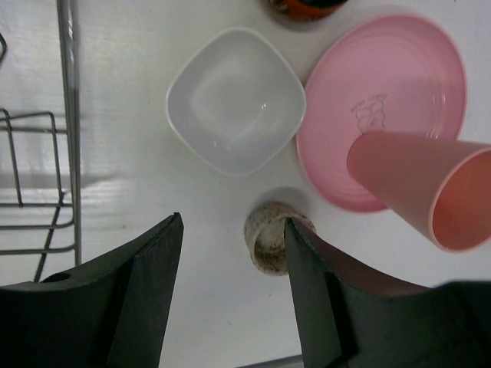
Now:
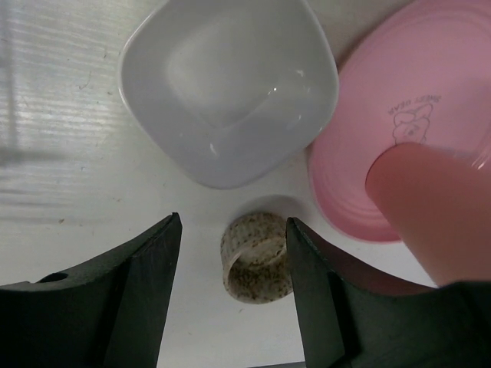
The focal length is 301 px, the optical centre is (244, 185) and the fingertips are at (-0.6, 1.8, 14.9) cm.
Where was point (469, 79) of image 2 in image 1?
[404, 78]
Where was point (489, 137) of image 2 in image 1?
[434, 117]
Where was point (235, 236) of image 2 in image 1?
[254, 220]
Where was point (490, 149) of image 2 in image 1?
[437, 126]
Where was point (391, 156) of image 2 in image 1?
[362, 144]
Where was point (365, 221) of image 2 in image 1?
[357, 199]
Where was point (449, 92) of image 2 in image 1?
[392, 90]
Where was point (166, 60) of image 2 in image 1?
[190, 99]
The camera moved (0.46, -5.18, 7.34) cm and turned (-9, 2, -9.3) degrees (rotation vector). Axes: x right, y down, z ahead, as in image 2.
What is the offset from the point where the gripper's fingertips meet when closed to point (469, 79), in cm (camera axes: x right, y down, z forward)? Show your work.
Match in image 1: (404, 78)
Lens distortion: small
Corrected for the turn = (404, 78) rotated by (9, -2, 9.3) degrees = (420, 53)
Shift in x = 420 - 469 = -49 px
Pixels from centre = 420 - 244 = 176 px
Depth = (focal length · move right - pixels from centre · move ahead) / shift = (301 · 0.46 - 176 · 7.34) / (-49) = (138.46 - 1291.84) / (-49) = -1153.38 / (-49) = 23.5 cm
Right of the camera ≈ 17.9 cm
Down from the camera ≈ -8.4 cm
From the fingertips = (right, down, depth) - fingertips = (17.9, -8.4, 23.5) - (-0.6, 1.8, 14.9) = (18.5, -10.2, 8.6) cm
Would closing now pinch that exact spot? no
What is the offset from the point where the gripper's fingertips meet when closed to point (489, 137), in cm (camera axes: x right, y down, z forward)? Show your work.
Match in image 1: (434, 117)
Lens distortion: small
Corrected for the turn = (434, 117) rotated by (9, -2, 9.3) degrees = (439, 100)
Shift in x = 439 - 489 = -50 px
Pixels from centre = 439 - 244 = 195 px
Depth = (focal length · move right - pixels from centre · move ahead) / shift = (301 · 0.46 - 195 · 7.34) / (-50) = (138.46 - 1431.3) / (-50) = -1292.84 / (-50) = 25.9 cm
Right of the camera ≈ 21.4 cm
Down from the camera ≈ -4.2 cm
From the fingertips = (right, down, depth) - fingertips = (21.4, -4.2, 25.9) - (-0.6, 1.8, 14.9) = (22.0, -6.0, 11.0) cm
Would closing now pinch that exact spot? no
